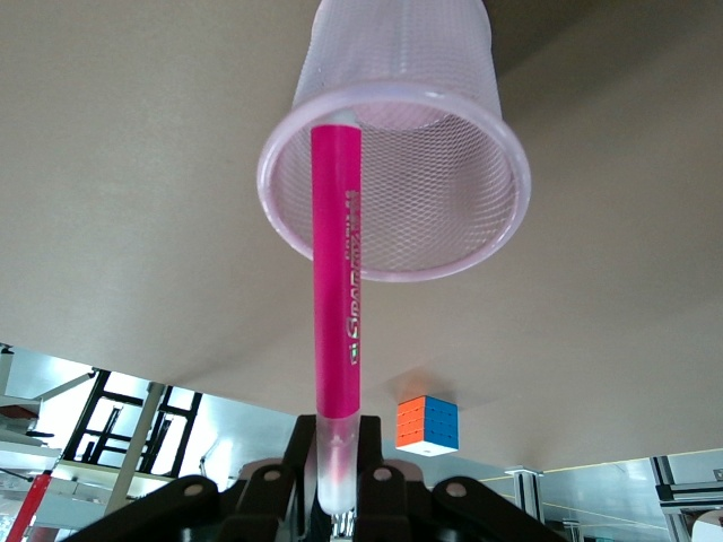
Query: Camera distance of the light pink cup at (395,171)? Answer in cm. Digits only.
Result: 21.1
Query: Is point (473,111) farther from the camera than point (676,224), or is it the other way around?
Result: point (676,224)
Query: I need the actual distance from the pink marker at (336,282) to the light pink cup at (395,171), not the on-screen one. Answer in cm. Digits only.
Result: 10.3
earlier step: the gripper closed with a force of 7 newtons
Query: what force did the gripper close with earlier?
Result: 7 newtons
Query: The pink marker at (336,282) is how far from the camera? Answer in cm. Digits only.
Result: 12.6
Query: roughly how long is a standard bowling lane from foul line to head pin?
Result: about 18 meters (60 feet)
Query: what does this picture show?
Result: a black gripper is holding a bright pink marker by a pale pink mesh cup, with a puzzle cube sitting on the table.
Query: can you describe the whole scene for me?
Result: the view looks upside down, with a plain beige tabletop filling most of it and a black gripper at the bottom holding a pink marker. the marker's far end is at the opening of a pale mesh cup, and a cube with orange, blue and white sides sits nearby. past the table's edge there's a shiny floor with some metal frames and other equipment.
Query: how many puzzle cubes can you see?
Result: there's just one puzzle cube.
